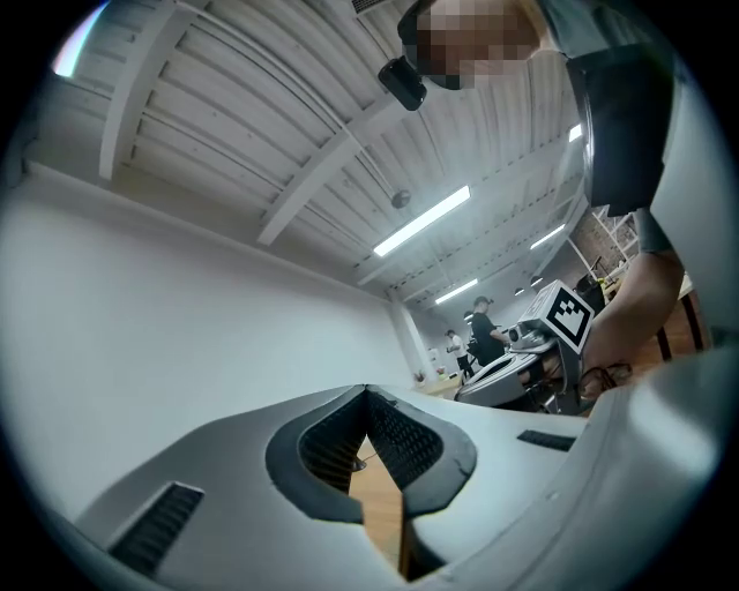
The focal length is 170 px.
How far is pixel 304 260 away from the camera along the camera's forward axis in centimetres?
202.6

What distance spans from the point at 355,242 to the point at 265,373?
193.1 centimetres

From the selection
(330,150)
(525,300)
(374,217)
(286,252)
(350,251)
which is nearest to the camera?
(330,150)

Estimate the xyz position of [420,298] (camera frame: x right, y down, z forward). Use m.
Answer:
(1.428, 0.131, 4.583)

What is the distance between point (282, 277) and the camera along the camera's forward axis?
1.782 metres

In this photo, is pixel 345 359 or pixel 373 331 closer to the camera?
pixel 345 359

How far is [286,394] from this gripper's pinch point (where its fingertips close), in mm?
1521

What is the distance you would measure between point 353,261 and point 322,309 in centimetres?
106.9

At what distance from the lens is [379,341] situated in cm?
281.1

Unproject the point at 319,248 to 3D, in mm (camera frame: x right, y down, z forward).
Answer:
(-667, -616, 2304)

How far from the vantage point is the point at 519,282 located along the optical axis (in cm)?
402.3

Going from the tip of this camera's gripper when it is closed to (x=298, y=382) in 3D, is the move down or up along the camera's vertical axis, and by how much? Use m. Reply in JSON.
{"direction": "down", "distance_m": 0.730}

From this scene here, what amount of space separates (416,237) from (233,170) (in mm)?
2380

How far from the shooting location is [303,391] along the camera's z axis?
53.52 inches

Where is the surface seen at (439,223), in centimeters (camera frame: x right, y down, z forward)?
(112.2, -110.6, 251.8)

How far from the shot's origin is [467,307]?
191.38 inches

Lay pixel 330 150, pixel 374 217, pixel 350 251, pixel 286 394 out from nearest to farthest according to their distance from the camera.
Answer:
1. pixel 330 150
2. pixel 286 394
3. pixel 374 217
4. pixel 350 251

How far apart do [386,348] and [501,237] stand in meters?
3.218

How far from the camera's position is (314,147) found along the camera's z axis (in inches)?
46.85

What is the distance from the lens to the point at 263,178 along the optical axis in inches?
49.90

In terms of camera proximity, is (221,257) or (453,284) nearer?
(221,257)

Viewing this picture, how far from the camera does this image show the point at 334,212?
187.0 centimetres

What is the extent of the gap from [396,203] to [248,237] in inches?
56.21

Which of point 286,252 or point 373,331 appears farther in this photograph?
point 373,331

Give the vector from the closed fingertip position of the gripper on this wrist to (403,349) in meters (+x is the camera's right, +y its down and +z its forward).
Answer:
(0.712, 1.076, 3.283)

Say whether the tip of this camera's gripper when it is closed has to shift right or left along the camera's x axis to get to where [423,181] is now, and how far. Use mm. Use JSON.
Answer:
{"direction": "right", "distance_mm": 643}

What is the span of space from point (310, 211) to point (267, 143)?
32.08 inches
